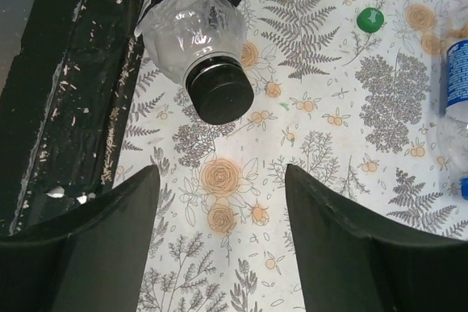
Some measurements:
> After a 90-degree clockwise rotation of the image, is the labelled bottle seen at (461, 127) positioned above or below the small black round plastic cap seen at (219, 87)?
below
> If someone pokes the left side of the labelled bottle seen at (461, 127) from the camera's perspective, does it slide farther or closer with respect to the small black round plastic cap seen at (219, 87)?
farther
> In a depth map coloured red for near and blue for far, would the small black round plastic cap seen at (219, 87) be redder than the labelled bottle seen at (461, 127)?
yes
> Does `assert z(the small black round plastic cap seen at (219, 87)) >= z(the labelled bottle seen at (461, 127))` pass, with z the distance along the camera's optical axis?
no
